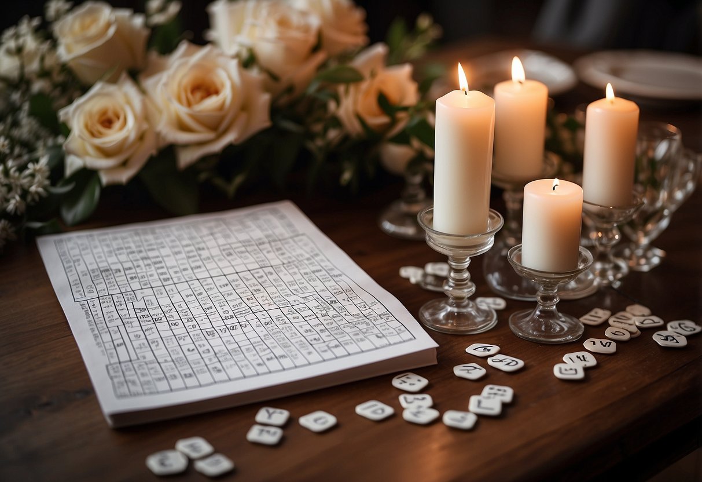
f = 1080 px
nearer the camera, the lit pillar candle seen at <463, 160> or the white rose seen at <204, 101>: the lit pillar candle
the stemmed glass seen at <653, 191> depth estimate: 87.9 cm
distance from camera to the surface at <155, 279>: 81.1 cm
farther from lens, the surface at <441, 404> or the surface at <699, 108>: the surface at <699, 108>
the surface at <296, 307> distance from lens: 77.3 cm
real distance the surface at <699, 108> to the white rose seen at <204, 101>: 56.6 cm
